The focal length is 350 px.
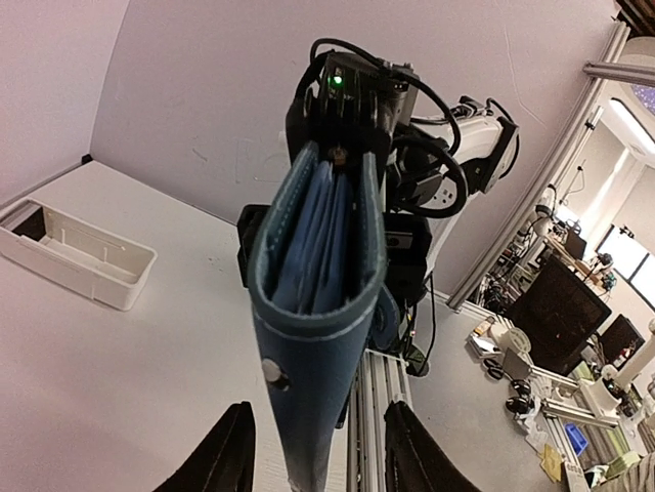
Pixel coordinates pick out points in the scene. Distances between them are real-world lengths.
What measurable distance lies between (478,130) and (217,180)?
0.590 meters

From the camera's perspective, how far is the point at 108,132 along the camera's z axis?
0.738m

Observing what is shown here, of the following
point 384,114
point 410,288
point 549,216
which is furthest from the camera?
point 549,216

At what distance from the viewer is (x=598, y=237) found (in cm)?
413.7

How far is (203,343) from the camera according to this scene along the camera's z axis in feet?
1.578

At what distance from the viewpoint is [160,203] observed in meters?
0.723

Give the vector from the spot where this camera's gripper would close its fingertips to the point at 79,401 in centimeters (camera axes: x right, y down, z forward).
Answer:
(-27.9, 13.5, 22.0)

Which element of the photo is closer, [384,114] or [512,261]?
[384,114]

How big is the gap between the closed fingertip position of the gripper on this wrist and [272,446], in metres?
0.369

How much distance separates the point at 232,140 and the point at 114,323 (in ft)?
1.547

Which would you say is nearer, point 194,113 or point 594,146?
point 194,113

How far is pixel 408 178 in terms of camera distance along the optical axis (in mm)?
275

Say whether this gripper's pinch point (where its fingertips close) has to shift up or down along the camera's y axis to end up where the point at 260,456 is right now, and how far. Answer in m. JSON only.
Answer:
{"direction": "down", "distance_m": 0.214}

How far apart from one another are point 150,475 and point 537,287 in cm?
204.2

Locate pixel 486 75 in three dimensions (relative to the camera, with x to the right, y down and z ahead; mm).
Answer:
(364, -354, 639)

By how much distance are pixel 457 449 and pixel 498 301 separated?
2.393m

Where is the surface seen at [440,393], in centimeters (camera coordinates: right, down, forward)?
(23.3, 29.1, 59.6)

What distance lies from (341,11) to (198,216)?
1.763ft

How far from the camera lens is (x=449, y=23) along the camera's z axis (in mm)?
595

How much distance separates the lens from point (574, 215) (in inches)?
158.25

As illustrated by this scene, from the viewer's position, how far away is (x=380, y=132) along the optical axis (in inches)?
4.28

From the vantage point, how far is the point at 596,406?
0.708 meters

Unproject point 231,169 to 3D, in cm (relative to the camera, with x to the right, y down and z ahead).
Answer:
(-19.7, -16.0, 77.3)

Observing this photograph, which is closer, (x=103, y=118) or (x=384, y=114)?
(x=384, y=114)

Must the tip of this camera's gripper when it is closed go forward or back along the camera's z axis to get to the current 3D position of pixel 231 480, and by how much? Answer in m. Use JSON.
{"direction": "back", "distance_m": 0.019}

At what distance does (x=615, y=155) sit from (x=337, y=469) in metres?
5.479

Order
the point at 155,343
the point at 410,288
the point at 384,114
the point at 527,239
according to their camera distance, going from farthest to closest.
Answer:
1. the point at 527,239
2. the point at 155,343
3. the point at 410,288
4. the point at 384,114
